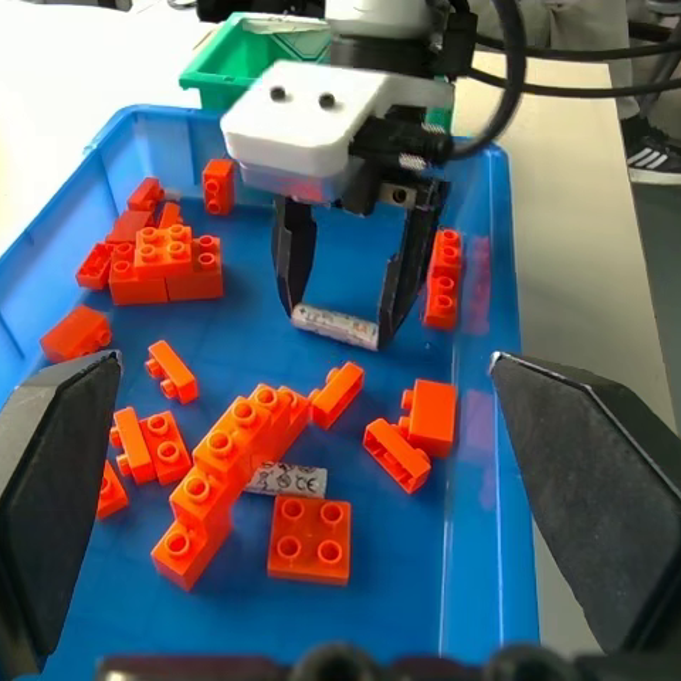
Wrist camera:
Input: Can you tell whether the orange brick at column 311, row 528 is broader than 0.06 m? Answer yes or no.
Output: No.
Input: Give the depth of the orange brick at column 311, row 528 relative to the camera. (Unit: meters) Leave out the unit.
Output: 0.215
